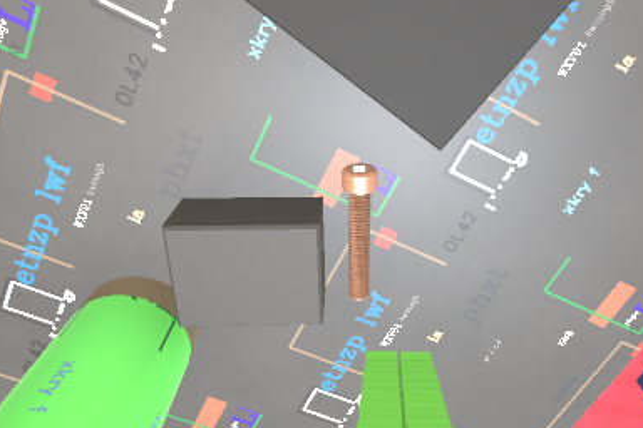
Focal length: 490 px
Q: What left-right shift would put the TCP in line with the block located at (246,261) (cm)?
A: That's 5.8 cm left.
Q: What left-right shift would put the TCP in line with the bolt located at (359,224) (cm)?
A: That's 1.2 cm left.
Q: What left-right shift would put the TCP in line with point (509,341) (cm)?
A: That's 6.6 cm right.
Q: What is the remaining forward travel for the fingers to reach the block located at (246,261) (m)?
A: 0.059 m in the pointing direction.
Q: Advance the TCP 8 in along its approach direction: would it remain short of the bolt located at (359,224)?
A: no
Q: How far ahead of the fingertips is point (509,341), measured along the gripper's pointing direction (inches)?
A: Something like 3.7 in.
